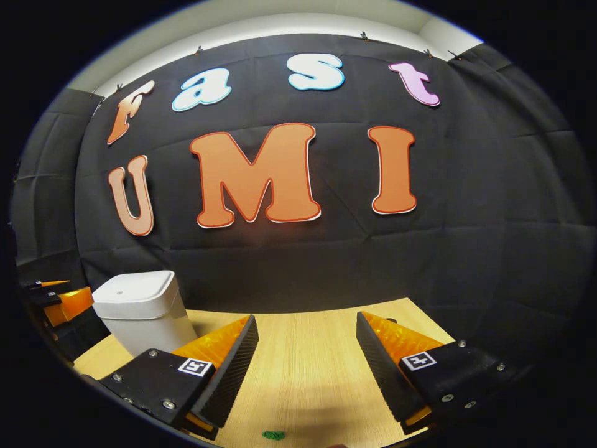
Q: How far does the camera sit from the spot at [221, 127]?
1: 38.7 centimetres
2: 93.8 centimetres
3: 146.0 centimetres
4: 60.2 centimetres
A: 4: 60.2 centimetres
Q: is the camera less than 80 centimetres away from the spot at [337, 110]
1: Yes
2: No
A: 1: Yes
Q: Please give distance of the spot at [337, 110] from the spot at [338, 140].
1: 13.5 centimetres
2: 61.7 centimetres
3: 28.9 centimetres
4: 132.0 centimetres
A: 1: 13.5 centimetres
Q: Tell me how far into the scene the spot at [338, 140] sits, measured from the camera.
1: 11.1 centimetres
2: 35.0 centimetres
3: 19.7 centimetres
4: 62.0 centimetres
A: 4: 62.0 centimetres
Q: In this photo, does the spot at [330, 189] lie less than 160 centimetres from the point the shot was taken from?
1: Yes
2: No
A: 1: Yes
